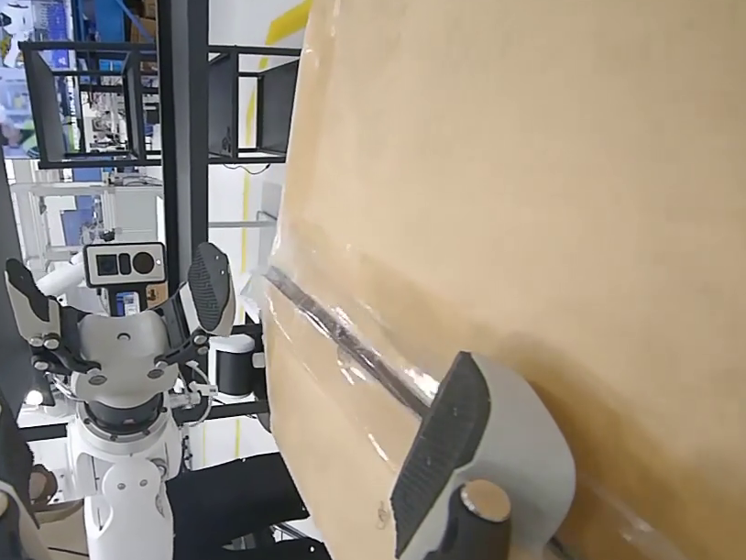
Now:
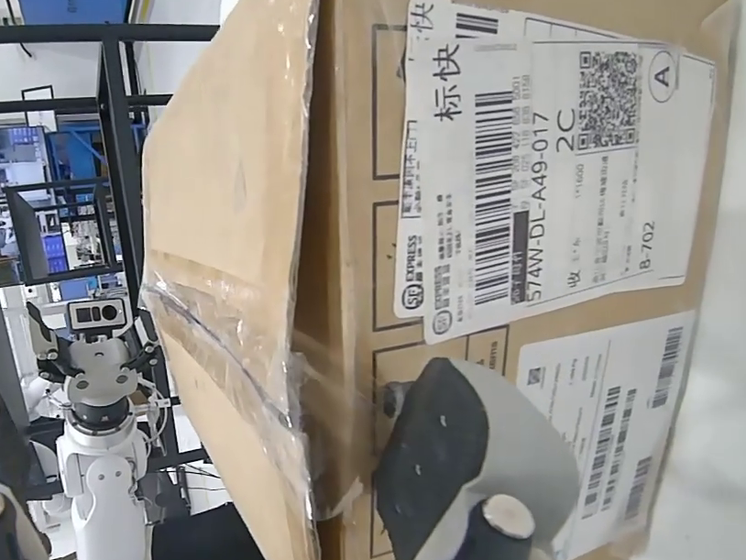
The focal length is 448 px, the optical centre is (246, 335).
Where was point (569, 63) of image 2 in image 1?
out of view
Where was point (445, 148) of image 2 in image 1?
out of view
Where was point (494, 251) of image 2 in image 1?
out of view
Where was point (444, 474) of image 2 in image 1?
on the gripper
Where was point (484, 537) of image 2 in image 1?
on the gripper
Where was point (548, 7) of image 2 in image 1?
out of view
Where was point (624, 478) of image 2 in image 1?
out of view
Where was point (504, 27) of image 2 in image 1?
out of view
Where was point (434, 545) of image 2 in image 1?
on the gripper
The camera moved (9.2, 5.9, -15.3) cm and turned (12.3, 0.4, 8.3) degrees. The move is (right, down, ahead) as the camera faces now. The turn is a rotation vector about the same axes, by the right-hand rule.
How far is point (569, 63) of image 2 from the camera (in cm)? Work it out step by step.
In image 1: out of view, so can't triangulate
Depth by eye ≈ 11.0 cm
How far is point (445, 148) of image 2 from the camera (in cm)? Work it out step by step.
In image 1: out of view, so can't triangulate
Depth by eye ≈ 10.5 cm
